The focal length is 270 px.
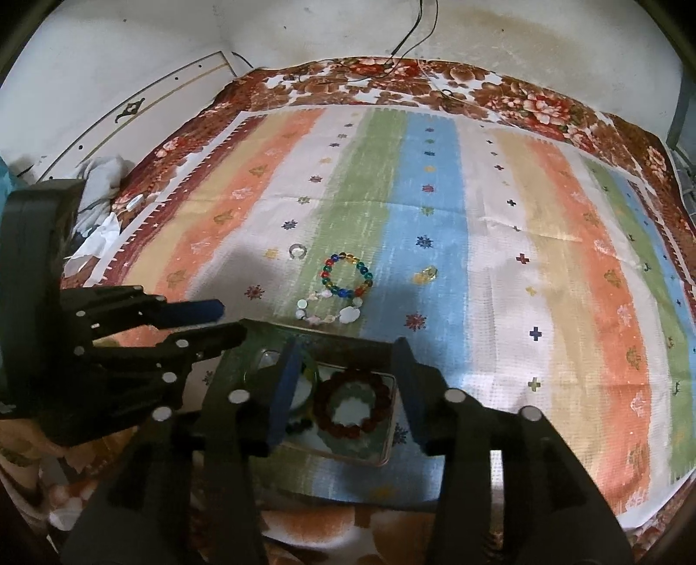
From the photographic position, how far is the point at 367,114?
1.921 ft

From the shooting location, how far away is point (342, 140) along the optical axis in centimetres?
51.0

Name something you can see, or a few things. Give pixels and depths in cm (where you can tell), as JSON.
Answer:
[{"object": "small metal box", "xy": [244, 361], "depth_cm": 22.7}, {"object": "striped bedspread", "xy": [544, 270], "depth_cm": 29.2}, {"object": "pale shell bracelet", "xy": [329, 311]}, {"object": "multicoloured bead bracelet", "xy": [346, 274]}]

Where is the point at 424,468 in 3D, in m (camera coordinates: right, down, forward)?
(0.066, 0.163, 0.183)

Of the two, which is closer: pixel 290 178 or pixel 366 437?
pixel 366 437

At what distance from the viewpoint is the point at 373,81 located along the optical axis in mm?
725

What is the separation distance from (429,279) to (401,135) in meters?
0.373

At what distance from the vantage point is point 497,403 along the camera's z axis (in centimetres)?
20.7

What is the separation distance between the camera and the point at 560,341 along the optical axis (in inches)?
9.07

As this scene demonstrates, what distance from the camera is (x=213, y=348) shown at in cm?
13.7

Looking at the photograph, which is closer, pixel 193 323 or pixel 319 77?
pixel 193 323

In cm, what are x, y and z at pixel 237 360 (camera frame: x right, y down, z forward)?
(-10.2, 7.4, 22.4)

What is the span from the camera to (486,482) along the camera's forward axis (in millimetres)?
41

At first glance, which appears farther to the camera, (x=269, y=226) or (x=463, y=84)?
(x=463, y=84)

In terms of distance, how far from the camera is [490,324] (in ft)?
0.841

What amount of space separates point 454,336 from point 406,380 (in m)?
0.187

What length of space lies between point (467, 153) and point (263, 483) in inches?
24.11

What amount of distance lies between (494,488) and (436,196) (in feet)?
1.283
